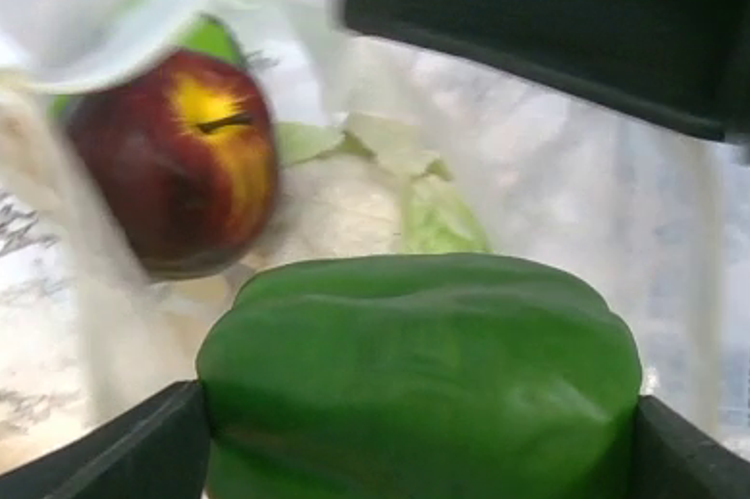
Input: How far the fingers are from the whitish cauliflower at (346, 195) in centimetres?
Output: 25.6
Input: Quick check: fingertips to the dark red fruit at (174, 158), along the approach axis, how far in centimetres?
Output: 10.0
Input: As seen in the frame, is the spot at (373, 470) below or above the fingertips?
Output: below
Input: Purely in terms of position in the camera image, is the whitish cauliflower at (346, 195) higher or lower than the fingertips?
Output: higher
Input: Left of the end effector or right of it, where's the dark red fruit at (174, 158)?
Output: left
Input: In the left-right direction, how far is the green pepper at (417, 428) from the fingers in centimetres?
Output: right by 0.2
